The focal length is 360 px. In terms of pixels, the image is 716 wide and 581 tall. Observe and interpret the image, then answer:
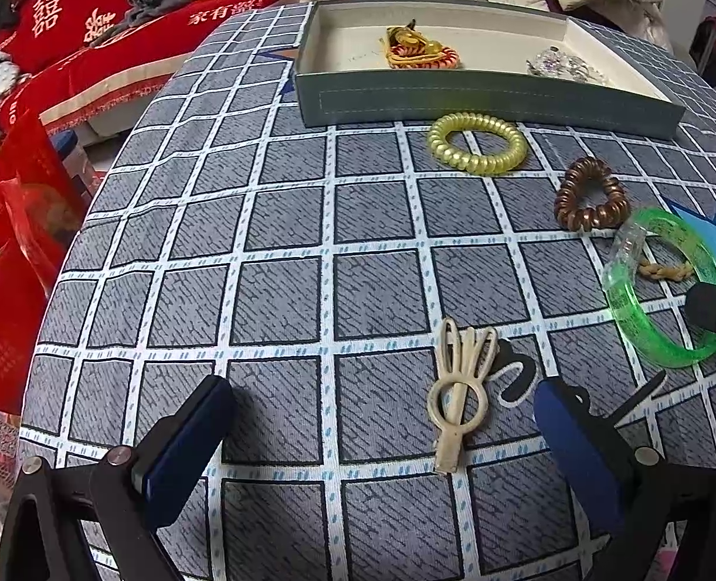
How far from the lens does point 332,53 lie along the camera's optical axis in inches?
10.27

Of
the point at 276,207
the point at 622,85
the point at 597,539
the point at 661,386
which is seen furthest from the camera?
the point at 622,85

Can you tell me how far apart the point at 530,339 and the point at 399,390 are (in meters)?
0.052

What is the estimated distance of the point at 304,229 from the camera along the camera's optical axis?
157mm

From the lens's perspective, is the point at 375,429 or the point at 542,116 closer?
the point at 375,429

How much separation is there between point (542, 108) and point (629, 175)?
2.79 inches

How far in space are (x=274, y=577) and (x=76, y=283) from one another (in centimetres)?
16.5

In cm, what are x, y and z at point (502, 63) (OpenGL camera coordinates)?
(12.0, 19.3, -24.6)

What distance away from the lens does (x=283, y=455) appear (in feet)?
0.350

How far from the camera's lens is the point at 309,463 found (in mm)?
105

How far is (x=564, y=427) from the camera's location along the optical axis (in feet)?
0.272

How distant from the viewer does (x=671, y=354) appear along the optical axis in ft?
0.328

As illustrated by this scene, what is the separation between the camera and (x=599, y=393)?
0.108 meters

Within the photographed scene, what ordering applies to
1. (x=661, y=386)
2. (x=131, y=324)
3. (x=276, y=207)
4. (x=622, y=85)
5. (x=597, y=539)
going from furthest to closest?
(x=622, y=85) → (x=276, y=207) → (x=131, y=324) → (x=661, y=386) → (x=597, y=539)

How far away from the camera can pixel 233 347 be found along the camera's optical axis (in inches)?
5.05

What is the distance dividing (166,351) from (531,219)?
6.68 inches

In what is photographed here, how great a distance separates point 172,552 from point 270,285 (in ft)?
0.362

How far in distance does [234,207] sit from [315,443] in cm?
11.6

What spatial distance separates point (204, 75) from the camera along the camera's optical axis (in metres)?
0.259

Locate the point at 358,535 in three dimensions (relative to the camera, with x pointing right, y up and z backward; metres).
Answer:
(-0.001, -0.074, -0.092)

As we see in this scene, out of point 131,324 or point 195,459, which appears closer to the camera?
point 195,459

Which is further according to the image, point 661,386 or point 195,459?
point 661,386

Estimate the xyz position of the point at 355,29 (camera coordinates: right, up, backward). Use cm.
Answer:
(-0.7, 26.6, -30.1)
